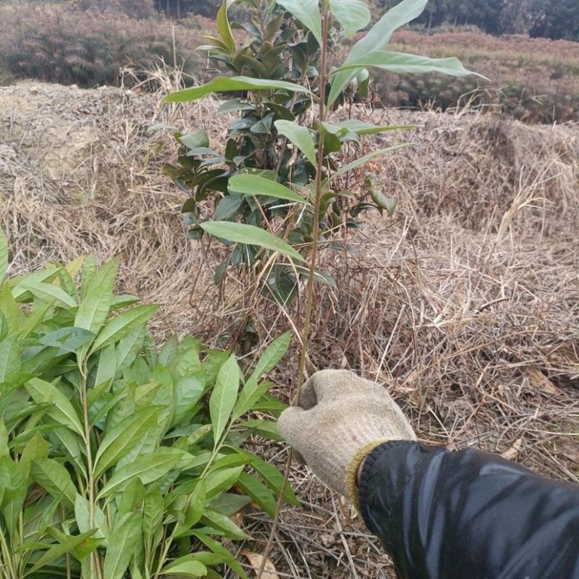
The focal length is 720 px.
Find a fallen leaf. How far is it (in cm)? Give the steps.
Pixel: (539, 381)
Edges: (522, 367), (556, 394)
Size in pixels = √((556 - 522)² + (394 - 367)²) = 43 px
Actual size ≈ 6.9 cm
Distance from the camera = focal length · actual size / size in pixels = 720 · 6.9 / 43 = 115.5 cm
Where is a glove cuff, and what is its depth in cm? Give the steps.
Pixel: (354, 470)
Edges: (349, 499), (375, 440)
Size in pixels = √((375 - 349)² + (499 - 440)²) = 64 px
Actual size ≈ 6.2 cm
Distance from the camera = focal length · actual size / size in pixels = 720 · 6.2 / 64 = 69.8 cm
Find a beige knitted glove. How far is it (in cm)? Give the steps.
Pixel: (341, 425)
Edges: (299, 452), (389, 396)
Size in pixels = √((389 - 299)² + (452 - 396)²) = 106 px
Actual size ≈ 10.8 cm
Distance from the camera = focal length · actual size / size in pixels = 720 · 10.8 / 106 = 73.4 cm
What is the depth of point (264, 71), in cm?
88.0
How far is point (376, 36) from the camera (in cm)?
54.1
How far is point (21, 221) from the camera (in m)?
1.586
